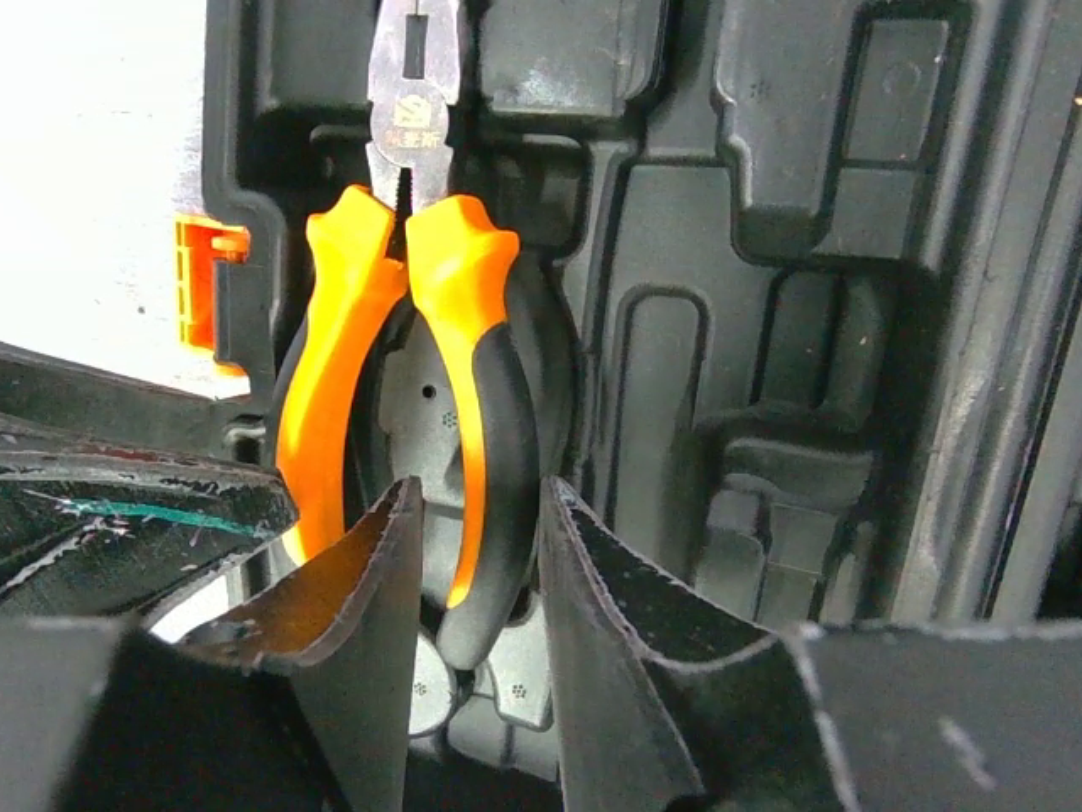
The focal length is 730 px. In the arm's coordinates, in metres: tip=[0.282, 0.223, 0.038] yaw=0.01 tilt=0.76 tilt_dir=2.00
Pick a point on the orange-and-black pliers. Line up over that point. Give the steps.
Orange-and-black pliers: pixel (452, 271)
Where the gripper would land: (481, 492)
Offset right in the image ≈ -0.003 m
Offset up in the image ≈ 0.044 m
Image right, in the arm's axes = (cos(yaw), sin(yaw)) = (cos(0.01), sin(0.01)) = (1.000, 0.010)
Image up, in the arm's axes = (-sin(yaw), cos(yaw)) = (-0.010, 1.000)
Move = offset right × image right + offset up × image up = -0.003 × (1.000, 0.010) + 0.044 × (-0.010, 1.000) = (-0.003, 0.044) m
New position = tip + move = (0.282, 0.223) + (-0.003, 0.044) = (0.279, 0.267) m
Length of the move = √((-0.003)² + 0.044²) = 0.044 m
Lined up before moving (within 0.02 m)? 0.044 ≥ 0.02, so no
